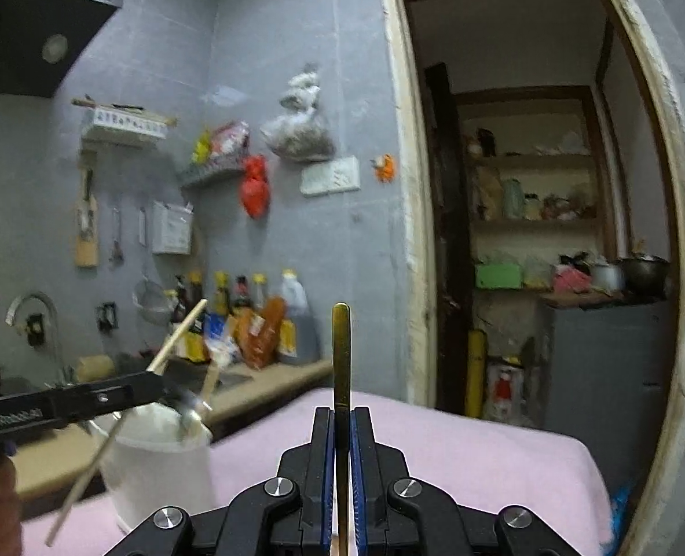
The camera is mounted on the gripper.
Input: What's the camera depth reading for the point at column 372, row 542? (Unit: m) Format: JSON
Output: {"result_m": 0.060}
Input: Say how far the point at column 196, row 150 is from the point at column 372, row 542. (Unit: m) Format: JSON
Output: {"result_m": 1.243}
Input: If I drew a straight line from the point at column 96, row 229 to the point at column 550, row 122, how long would it be? (Unit: m) Format: JSON
Output: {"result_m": 2.324}
Input: Looking at this photo, what's the depth of the point at column 568, row 319? (Unit: m) Format: JSON
Output: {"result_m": 0.961}
Input: Is the distance from the camera to the point at column 593, row 131 greater than the distance to the point at column 173, row 379? Format: JSON
Output: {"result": true}
Input: Could you estimate how far the point at column 550, row 122 is from the camera? (Unit: m) Format: JSON
Output: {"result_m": 1.767}
Input: Could you estimate how far the point at column 196, row 150 is from the camera? (Unit: m) Format: JSON
Output: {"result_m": 1.084}
